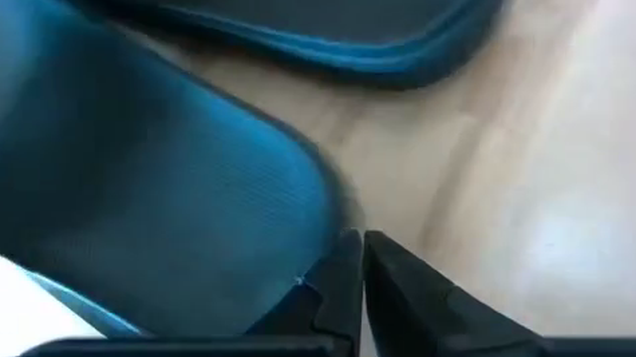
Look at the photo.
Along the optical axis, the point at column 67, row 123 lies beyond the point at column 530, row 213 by 0.026 m.
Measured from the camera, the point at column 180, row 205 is 0.152 m away.
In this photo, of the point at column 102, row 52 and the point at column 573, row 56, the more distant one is the point at column 102, row 52.
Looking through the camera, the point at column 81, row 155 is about 0.168 m away.
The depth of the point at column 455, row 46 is 0.149 m.
